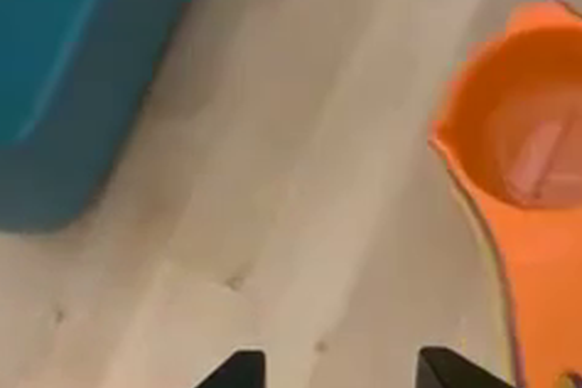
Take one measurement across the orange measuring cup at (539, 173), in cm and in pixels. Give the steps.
Actual size ≈ 12.2 cm
Edge pixels: (511, 359), (566, 7)
Size in the image = √((566 - 511)² + (359 - 7)²) = 356 px
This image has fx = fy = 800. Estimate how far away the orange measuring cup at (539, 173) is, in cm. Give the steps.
Distance from the camera = focal length · actual size / size in the image = 800 · 12.2 / 356 = 27.4 cm
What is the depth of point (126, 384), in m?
0.371
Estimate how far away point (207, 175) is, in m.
0.379
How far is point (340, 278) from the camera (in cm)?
34.2
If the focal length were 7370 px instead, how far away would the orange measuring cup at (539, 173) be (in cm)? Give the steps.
Distance from the camera = focal length · actual size / size in the image = 7370 · 12.2 / 356 = 252.6 cm
